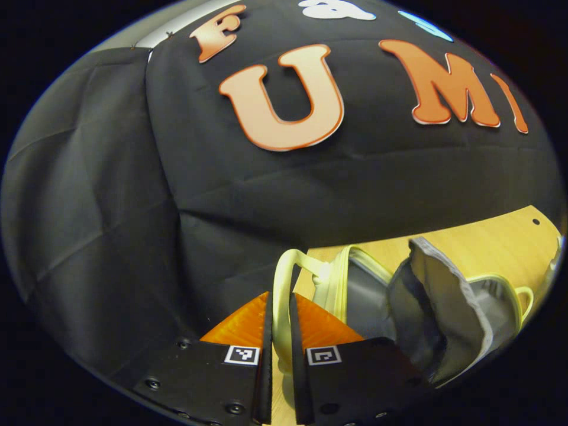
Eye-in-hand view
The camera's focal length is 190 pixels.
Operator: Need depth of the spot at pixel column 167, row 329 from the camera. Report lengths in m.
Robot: approx. 0.350 m
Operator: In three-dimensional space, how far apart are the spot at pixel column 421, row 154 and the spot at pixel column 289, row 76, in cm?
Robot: approx. 44.0 cm
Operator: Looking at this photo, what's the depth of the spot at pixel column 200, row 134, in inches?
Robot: approx. 20.8 in
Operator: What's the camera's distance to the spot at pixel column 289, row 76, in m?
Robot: approx. 0.388 m
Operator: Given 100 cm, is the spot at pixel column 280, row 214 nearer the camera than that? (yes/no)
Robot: yes
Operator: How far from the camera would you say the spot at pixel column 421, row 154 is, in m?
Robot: approx. 0.407 m
